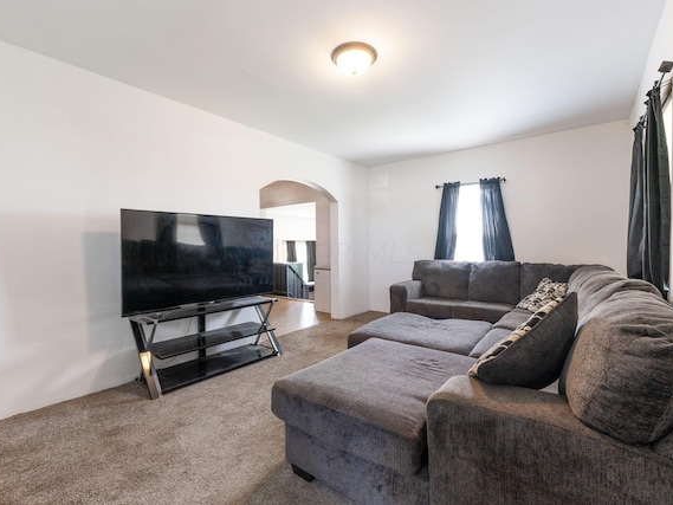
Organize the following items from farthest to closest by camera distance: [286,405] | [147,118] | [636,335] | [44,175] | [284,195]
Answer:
1. [284,195]
2. [147,118]
3. [44,175]
4. [286,405]
5. [636,335]

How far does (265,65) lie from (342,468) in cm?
263

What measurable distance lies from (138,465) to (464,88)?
3522 millimetres

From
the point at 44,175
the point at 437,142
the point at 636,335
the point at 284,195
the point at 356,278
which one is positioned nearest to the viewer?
the point at 636,335

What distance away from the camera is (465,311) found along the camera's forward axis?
11.7 ft

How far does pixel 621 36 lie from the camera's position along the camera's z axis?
2.02 m

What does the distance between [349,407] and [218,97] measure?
9.35 ft

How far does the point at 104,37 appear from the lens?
6.96 ft

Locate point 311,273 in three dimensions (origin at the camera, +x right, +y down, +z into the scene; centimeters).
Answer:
(-70, 62, 913)

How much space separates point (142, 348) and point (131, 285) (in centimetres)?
54

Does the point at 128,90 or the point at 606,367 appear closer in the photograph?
the point at 606,367

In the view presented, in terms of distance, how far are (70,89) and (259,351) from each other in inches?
108

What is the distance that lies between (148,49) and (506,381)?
9.60 ft

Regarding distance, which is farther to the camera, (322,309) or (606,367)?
(322,309)

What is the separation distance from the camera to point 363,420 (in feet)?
4.18

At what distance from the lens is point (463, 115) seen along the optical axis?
3.29 metres

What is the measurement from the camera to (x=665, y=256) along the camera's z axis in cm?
173

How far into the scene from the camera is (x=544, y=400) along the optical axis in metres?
1.02

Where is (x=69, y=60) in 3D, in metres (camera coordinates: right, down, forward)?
(-1.98, -1.42, 2.40)

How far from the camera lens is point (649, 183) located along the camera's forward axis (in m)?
1.84

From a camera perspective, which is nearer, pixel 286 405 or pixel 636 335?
pixel 636 335

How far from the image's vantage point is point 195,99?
2.98 meters

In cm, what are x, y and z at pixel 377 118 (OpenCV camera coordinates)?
(45, -144, 338)
